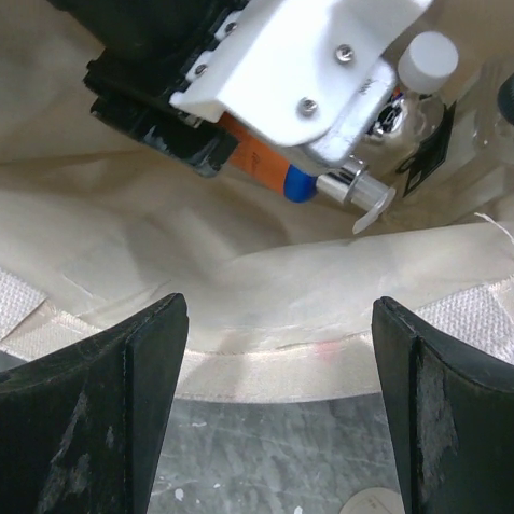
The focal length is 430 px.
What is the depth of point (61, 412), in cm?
7.0
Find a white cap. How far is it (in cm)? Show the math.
Location: (428, 64)
Edge pixels: (408, 89), (446, 38)
Apparent size = √((446 - 408)² + (89 - 38)²) = 64 px
Real size ≈ 3.5 cm
Distance from the camera = focal length · real size / apparent size = 430 · 3.5 / 64 = 23.5 cm
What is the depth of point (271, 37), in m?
0.118
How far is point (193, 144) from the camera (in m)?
0.175
